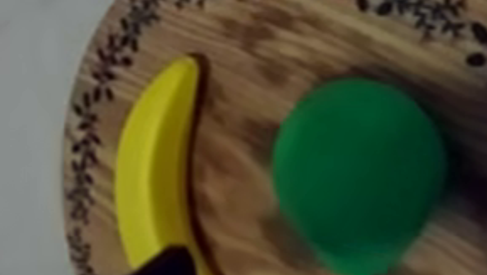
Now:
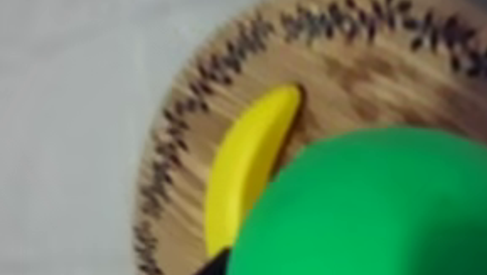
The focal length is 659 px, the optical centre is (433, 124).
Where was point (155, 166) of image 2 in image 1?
[75, 166]
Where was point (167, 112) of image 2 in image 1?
[76, 105]
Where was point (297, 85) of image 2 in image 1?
[195, 54]
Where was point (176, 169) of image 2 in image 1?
[93, 166]
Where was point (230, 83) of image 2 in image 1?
[129, 64]
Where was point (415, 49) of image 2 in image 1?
out of view
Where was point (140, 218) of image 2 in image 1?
[71, 225]
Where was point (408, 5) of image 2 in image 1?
out of view
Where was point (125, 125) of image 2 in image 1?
[44, 125]
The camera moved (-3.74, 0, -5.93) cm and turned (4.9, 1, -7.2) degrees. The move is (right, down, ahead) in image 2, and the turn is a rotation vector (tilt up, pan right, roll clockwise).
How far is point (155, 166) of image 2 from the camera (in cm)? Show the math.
Match in image 1: (75, 166)
Lens distortion: too large to triangulate
Estimated depth ≈ 38.3 cm
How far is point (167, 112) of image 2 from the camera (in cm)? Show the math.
Match in image 1: (76, 105)
Lens distortion: too large to triangulate
Estimated depth ≈ 37.8 cm
